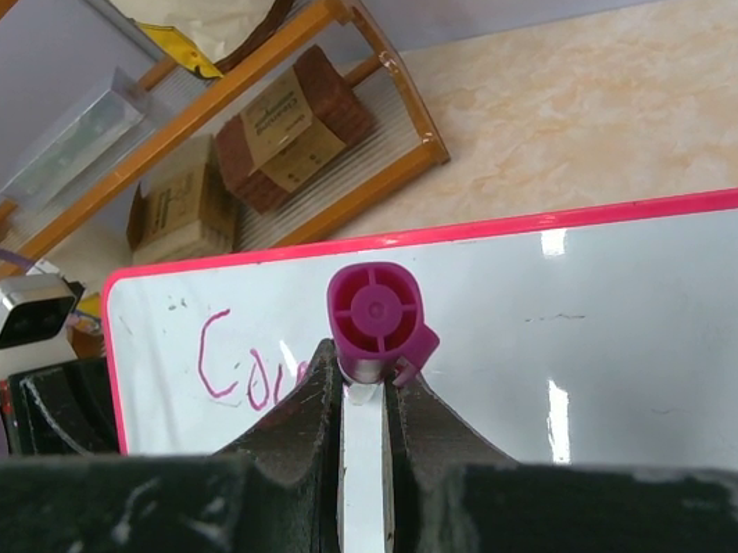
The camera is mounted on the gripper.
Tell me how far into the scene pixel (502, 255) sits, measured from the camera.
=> 18.4 cm
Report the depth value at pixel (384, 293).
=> 9.3 cm
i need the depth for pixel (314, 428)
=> 8.9 cm
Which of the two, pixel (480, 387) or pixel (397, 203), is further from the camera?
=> Pixel (397, 203)
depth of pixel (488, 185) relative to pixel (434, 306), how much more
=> 24.0 cm
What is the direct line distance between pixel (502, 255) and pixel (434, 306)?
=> 3.3 cm
